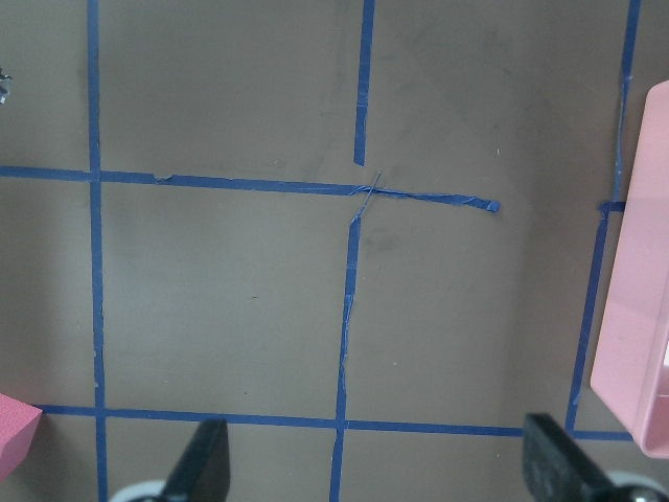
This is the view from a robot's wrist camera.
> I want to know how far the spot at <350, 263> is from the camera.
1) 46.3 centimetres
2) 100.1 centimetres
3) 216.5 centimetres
1) 46.3 centimetres
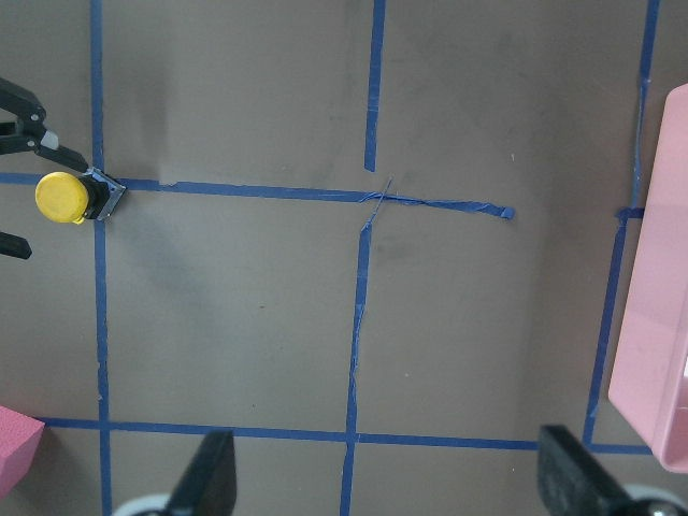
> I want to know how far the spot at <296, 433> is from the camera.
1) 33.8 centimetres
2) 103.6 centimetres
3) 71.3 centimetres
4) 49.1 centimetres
4) 49.1 centimetres
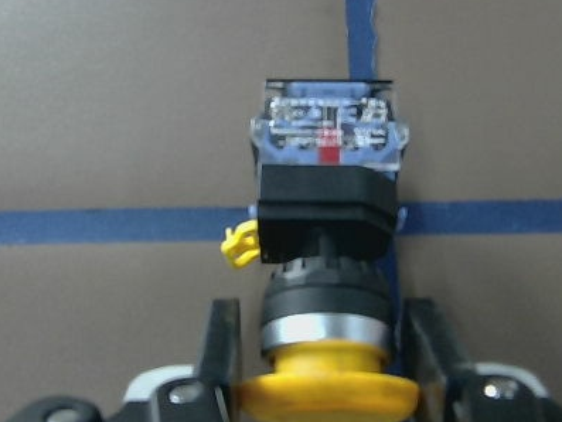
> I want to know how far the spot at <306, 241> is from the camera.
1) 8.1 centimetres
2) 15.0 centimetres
2) 15.0 centimetres
